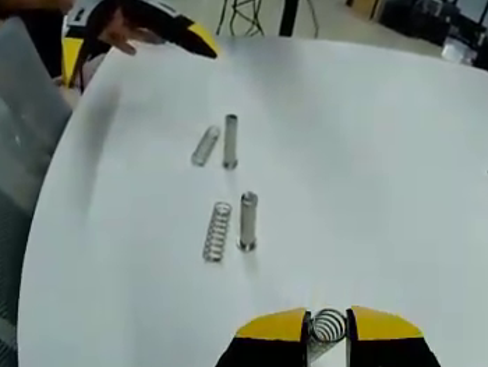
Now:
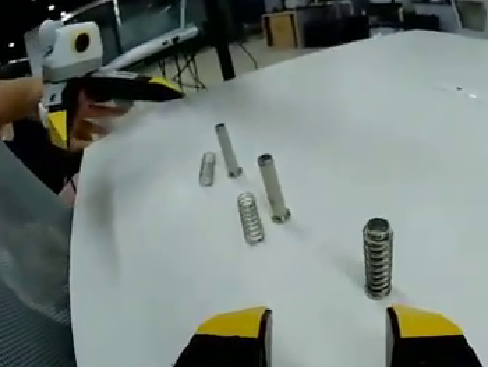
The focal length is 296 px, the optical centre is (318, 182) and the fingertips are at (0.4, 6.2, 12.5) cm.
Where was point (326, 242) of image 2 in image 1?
[277, 289]
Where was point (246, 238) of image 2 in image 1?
[205, 251]
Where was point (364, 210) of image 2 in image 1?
[327, 277]
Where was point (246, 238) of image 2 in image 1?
[205, 251]
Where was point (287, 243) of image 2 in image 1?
[241, 275]
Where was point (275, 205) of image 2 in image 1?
[244, 232]
